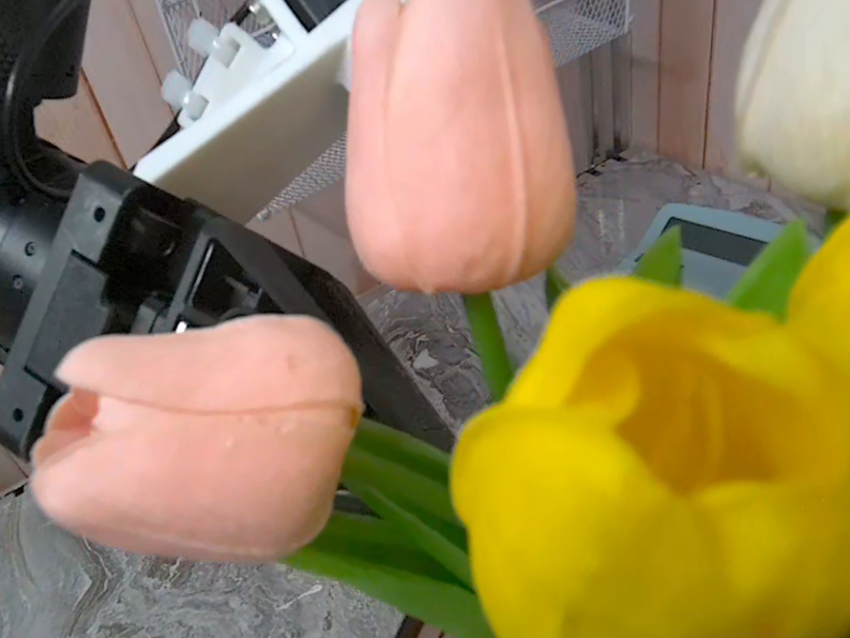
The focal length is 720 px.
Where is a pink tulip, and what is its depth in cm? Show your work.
Location: (200, 425)
Edges: (49, 415), (347, 448)
Size in pixels = sqrt((347 - 49)**2 + (448 - 415)**2) = 300 px
True size ~ 3.9 cm
Depth = focal length * true size / size in pixels = 720 * 3.9 / 300 = 9.4 cm
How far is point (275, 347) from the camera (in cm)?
9.6
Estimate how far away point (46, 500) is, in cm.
9.1
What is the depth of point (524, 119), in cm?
9.7
